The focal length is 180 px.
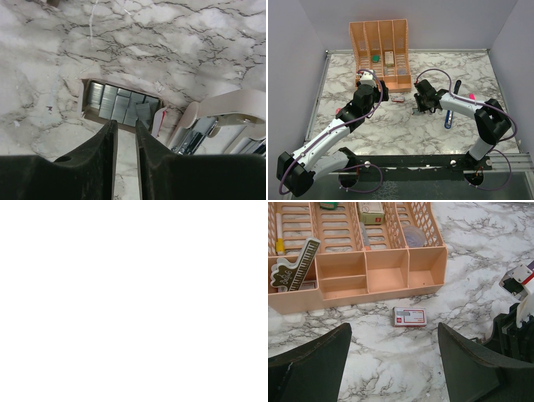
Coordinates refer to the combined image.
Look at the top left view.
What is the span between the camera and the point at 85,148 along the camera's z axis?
87 mm

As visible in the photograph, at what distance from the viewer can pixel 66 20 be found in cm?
15.7

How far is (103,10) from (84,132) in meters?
0.122

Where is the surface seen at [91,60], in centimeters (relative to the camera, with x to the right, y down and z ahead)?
(-3.8, -3.6, 16.7)

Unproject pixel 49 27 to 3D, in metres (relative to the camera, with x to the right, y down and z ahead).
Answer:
(-0.074, -0.064, 0.160)

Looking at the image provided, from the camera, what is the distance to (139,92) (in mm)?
173

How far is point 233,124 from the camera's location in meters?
0.131

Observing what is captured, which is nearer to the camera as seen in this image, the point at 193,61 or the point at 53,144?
the point at 193,61

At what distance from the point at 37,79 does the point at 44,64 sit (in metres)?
0.018

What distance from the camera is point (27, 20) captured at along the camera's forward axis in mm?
159

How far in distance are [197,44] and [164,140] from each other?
9.9 cm

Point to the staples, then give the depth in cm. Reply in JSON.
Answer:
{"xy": [121, 105], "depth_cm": 17.3}

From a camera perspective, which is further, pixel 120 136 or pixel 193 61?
pixel 120 136

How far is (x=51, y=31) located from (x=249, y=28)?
0.171 m

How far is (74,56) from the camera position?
0.167 metres

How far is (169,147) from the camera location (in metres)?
0.184

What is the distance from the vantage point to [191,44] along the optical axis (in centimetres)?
15.5
